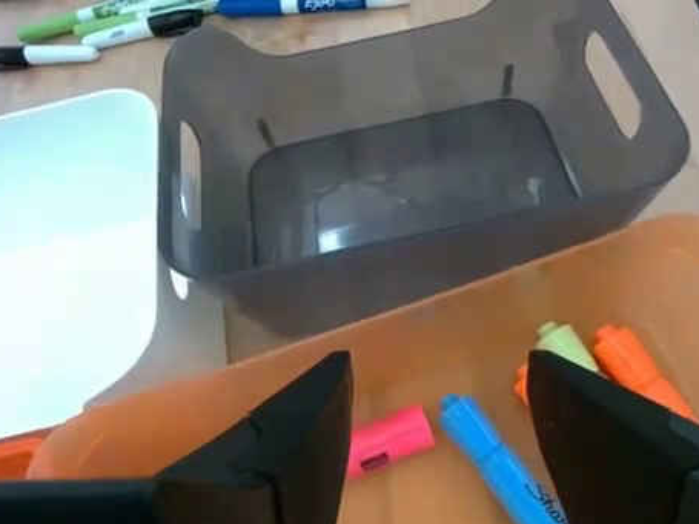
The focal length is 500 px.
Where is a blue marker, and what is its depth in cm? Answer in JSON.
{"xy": [533, 509], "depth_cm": 18.5}
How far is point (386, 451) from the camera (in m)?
0.207
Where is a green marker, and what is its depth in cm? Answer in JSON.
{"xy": [564, 338], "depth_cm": 21.2}
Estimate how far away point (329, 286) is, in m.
0.191
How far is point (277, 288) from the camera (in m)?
0.184
